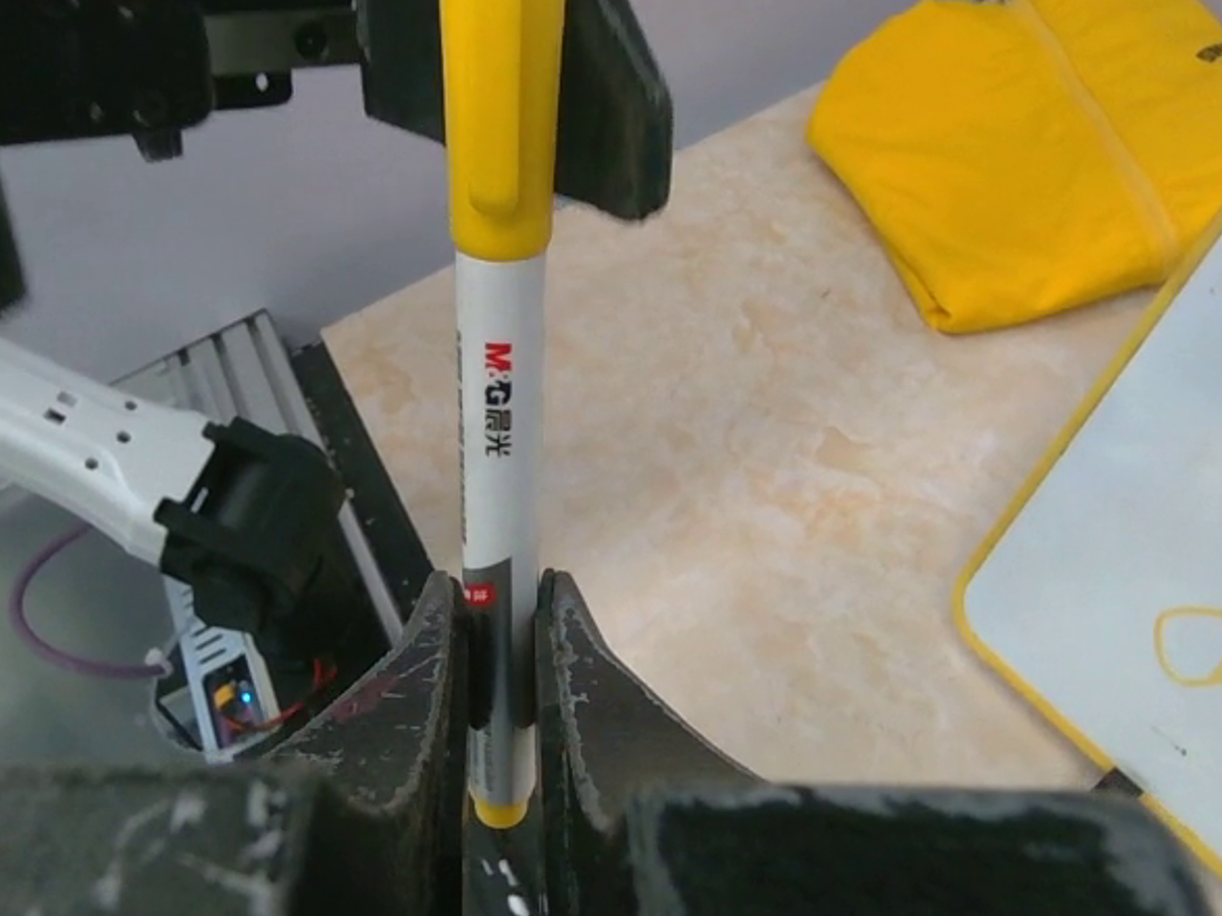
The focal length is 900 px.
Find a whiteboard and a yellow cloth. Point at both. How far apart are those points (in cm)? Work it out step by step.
Whiteboard: at (1189, 596), depth: about 34.8 cm
Yellow cloth: at (1041, 125), depth: about 58.5 cm
Difference across the image: about 28.5 cm
Depth difference = 58.5 - 34.8 = 23.7 cm
Distance = sqrt(difference across the image^2 + depth difference^2) = sqrt(28.5^2 + 23.7^2) = 37.1 cm
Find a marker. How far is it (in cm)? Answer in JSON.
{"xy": [502, 246], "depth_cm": 9.3}
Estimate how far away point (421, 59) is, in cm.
12.7
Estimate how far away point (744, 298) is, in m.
0.62
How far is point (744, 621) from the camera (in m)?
0.48
